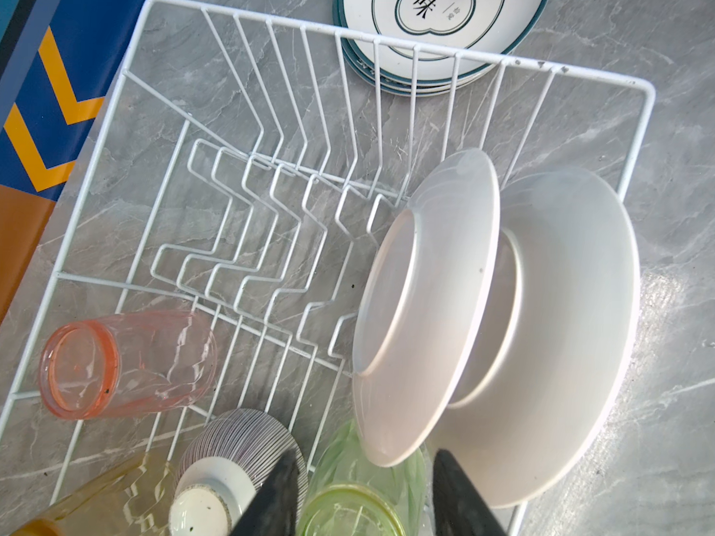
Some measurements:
Passing an item from the spot of the pink tumbler seen at (128, 364) to the spot of the green tumbler seen at (351, 533), which image direction does it move: left or right? right
Which of the gripper's sides, left or right, faces the pink tumbler seen at (128, 364) from the wrist camera's view? left
